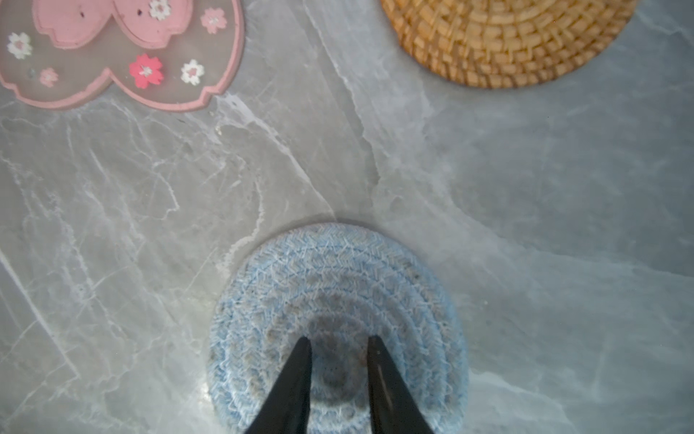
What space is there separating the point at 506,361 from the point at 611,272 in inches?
2.12

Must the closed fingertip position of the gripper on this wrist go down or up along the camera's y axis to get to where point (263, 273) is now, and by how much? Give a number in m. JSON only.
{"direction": "up", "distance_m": 0.026}

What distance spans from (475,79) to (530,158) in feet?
0.125

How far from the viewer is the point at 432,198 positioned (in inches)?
4.04

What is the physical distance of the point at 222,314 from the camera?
0.336 ft

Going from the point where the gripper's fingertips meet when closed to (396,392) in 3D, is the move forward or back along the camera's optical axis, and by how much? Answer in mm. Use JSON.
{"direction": "back", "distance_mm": 28}

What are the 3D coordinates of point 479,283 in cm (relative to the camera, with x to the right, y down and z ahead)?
(5.8, 2.9, 10.1)

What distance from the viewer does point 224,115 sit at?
0.109 m

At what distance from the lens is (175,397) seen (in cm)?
10.9

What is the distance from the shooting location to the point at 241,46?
10.8 centimetres

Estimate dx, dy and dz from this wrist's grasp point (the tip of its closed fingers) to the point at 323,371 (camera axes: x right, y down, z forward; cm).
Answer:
(-0.5, 1.0, 0.3)

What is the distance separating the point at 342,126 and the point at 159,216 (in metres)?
0.090

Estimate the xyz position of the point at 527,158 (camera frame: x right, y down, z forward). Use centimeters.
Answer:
(7.8, -2.0, 10.1)

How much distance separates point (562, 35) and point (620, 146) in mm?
48

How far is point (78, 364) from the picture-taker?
111 mm

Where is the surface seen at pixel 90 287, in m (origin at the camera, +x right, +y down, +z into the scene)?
(-0.114, 0.033, 0.111)

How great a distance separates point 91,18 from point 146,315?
0.129 m

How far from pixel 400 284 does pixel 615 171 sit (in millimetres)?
97

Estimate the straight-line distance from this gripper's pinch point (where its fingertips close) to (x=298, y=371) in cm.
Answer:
2.3

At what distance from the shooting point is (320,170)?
0.106 meters

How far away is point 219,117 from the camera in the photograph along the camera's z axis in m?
0.109

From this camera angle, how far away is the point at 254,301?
0.101m
